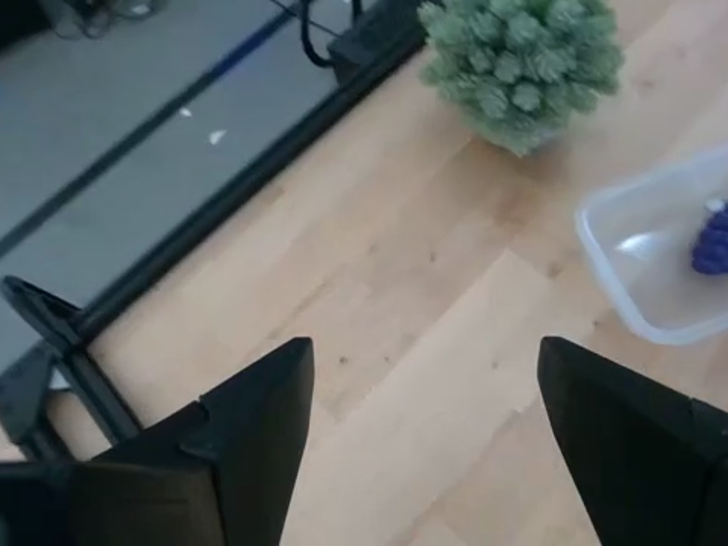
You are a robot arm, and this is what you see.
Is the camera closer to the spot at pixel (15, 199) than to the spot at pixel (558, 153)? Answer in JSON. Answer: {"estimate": false}
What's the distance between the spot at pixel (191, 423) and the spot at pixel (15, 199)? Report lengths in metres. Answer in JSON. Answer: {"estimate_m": 1.984}
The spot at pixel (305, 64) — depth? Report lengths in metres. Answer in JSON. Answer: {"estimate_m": 1.692}
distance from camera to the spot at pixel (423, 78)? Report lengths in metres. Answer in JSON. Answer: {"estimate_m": 0.386}
